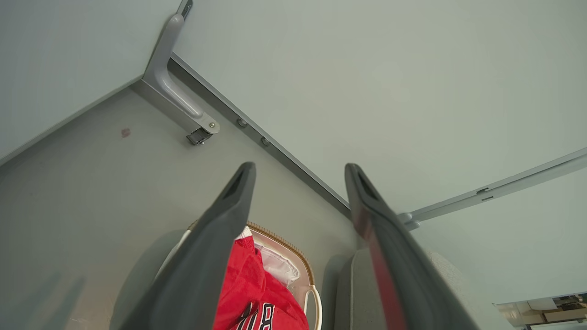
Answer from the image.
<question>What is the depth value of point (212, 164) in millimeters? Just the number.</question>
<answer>610</answer>
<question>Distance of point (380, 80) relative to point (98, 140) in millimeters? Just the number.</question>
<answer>633</answer>
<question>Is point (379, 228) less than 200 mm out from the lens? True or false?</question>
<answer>true</answer>
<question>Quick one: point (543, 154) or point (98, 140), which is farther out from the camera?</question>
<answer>point (543, 154)</answer>
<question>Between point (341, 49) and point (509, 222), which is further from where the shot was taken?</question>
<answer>point (509, 222)</answer>
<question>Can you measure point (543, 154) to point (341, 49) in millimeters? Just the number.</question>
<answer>629</answer>
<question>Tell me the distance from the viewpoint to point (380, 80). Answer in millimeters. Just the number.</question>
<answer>537</answer>
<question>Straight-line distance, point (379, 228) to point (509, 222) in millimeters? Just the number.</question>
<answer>1038</answer>
